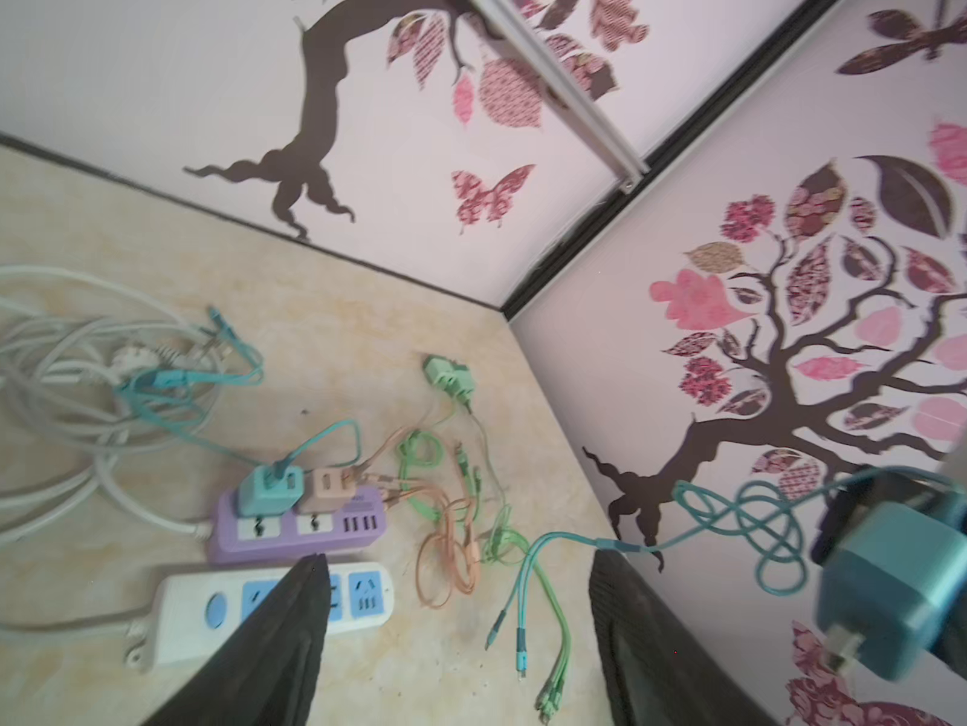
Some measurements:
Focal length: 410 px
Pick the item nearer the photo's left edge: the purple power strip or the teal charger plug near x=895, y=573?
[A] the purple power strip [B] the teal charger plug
[A] the purple power strip
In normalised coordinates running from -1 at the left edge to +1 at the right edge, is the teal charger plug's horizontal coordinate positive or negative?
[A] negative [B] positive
[B] positive
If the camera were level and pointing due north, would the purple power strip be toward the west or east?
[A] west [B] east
[A] west
